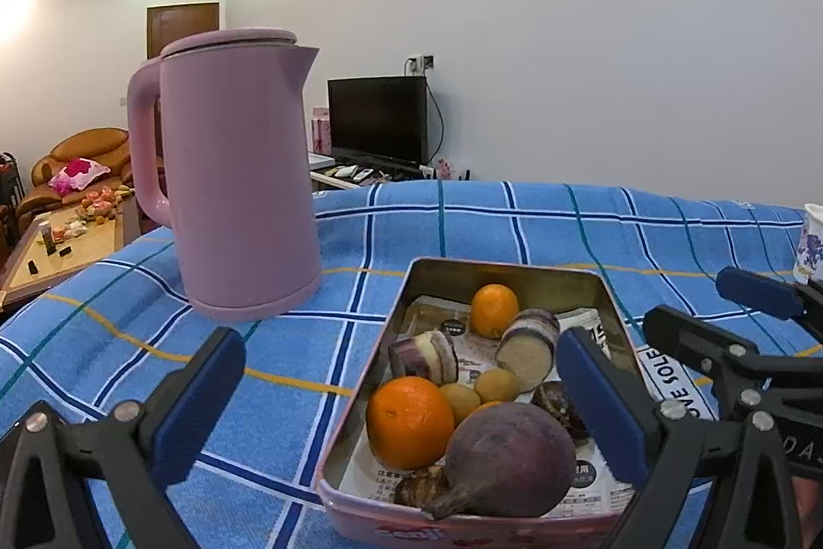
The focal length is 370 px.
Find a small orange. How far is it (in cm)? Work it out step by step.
Pixel: (494, 310)
Opposite edges: (476, 333), (507, 286)
Span in pixels = sqrt((507 - 476)**2 + (333 - 286)**2) = 56 px
Actual span ~ 4.0 cm
Depth = focal length * actual span / span in pixels = 370 * 4.0 / 56 = 26.4 cm
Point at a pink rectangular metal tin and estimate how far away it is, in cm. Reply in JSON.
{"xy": [465, 534], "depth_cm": 10.1}
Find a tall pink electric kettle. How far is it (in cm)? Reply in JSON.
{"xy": [238, 172], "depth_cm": 25.2}
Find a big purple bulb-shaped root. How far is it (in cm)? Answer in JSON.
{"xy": [508, 460], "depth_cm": 10.3}
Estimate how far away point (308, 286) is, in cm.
31.8
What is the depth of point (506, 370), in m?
0.204
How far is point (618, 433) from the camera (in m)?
0.065
